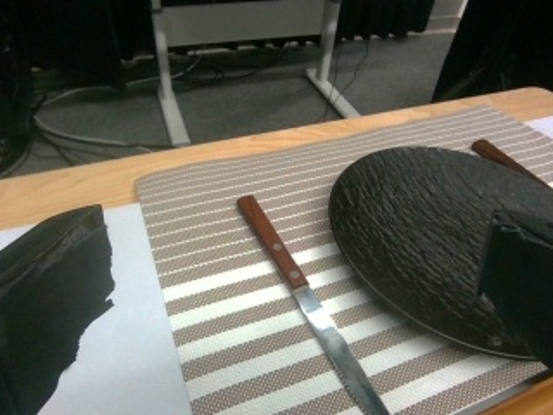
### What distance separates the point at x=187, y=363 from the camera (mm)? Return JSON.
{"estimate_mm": 225}

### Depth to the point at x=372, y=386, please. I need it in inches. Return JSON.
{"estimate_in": 8.8}

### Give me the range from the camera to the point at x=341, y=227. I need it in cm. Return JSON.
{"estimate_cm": 28.6}

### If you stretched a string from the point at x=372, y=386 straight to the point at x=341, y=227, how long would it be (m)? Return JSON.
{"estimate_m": 0.110}

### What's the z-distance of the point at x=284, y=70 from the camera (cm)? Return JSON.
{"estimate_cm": 202.4}

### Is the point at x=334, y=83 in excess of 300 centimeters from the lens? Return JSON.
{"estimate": false}

